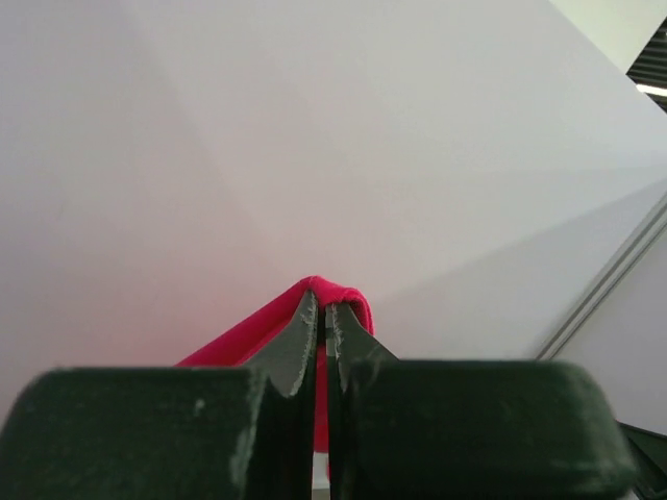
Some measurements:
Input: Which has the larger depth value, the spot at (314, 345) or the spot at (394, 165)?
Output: The spot at (394, 165)
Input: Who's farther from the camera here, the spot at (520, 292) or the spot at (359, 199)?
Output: The spot at (520, 292)
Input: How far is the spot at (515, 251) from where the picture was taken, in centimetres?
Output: 71.3 cm
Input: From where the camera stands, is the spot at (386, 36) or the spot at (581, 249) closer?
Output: The spot at (386, 36)
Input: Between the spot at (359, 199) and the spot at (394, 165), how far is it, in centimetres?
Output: 6.5 cm
